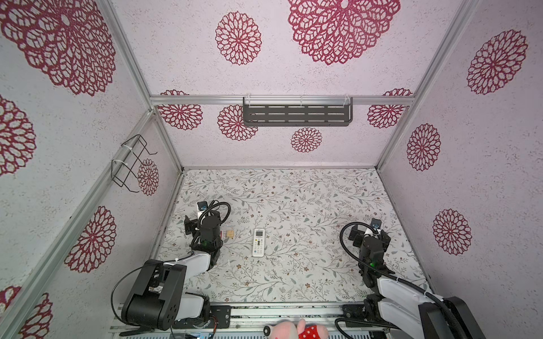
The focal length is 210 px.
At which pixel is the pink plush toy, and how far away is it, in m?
(284, 329), 0.668 m
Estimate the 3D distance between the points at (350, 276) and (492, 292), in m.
0.414
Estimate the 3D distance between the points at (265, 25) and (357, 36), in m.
0.344
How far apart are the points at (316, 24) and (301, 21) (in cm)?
5.7
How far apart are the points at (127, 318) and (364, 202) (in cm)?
103.0
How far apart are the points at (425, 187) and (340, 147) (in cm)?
45.0
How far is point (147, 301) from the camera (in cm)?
43.1
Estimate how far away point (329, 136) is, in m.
1.129
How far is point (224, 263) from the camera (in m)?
0.883
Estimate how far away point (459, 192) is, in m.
0.765
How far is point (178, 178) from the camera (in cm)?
124.9
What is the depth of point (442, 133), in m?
0.839
